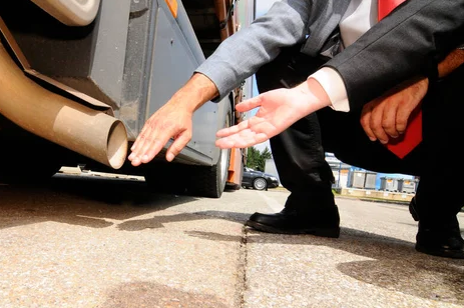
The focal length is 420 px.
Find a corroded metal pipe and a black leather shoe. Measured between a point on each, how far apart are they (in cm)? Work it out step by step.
Corroded metal pipe: at (33, 99), depth ≈ 83.0 cm
Black leather shoe: at (299, 222), depth ≈ 113.6 cm
Gap across the image ≈ 67.8 cm
Depth gap = 113.6 - 83.0 = 30.6 cm
Total distance = √(gap across the image² + depth gap²) = √(67.8² + 30.6²) = 74.4 cm
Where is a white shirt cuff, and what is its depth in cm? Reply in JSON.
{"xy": [333, 88], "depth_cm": 75.7}
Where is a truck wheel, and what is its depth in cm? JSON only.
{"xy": [12, 160], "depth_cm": 213.2}
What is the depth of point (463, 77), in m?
0.86
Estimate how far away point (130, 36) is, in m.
0.92
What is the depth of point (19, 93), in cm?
82.2
